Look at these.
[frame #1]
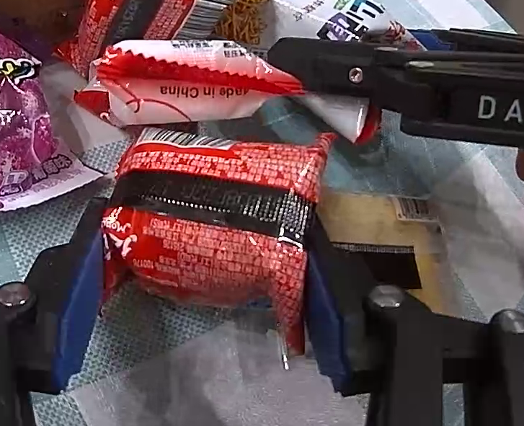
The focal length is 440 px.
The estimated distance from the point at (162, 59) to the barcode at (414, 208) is 124 millimeters.
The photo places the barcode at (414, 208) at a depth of 185 millimeters.
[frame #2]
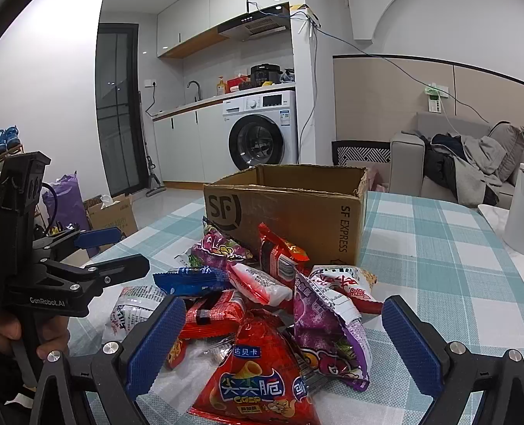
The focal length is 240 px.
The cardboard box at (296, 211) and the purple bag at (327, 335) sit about 142 millimeters from each other.
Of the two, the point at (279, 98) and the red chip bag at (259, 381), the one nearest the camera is the red chip bag at (259, 381).
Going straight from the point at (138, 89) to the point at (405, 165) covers 2913 millimeters.
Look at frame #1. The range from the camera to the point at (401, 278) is 163 millimeters.
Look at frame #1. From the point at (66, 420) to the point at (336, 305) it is 94 millimeters.
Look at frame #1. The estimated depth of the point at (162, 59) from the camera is 115 millimeters.
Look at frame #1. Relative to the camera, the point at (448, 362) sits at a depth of 77 millimeters.
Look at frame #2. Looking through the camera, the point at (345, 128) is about 2123 millimeters away.
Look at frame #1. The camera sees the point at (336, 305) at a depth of 86 millimeters.
